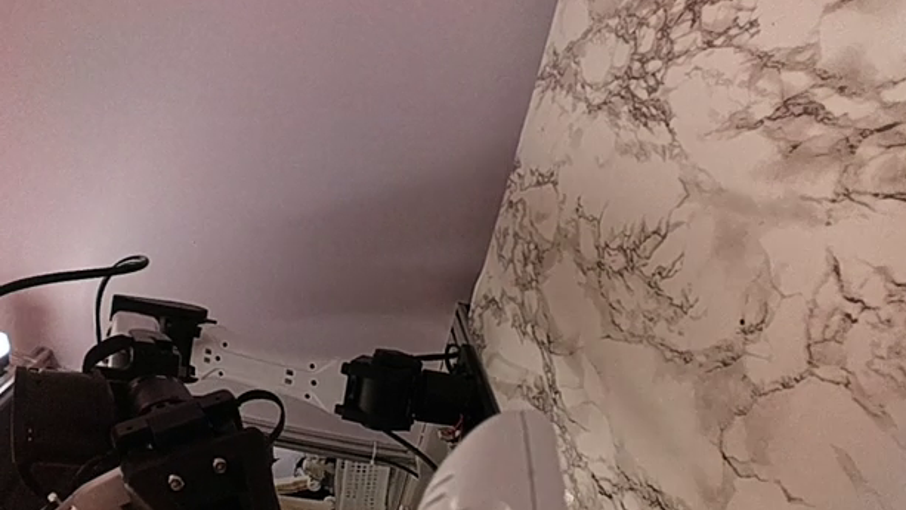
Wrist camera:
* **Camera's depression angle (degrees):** 11
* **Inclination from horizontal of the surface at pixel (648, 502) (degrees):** 0
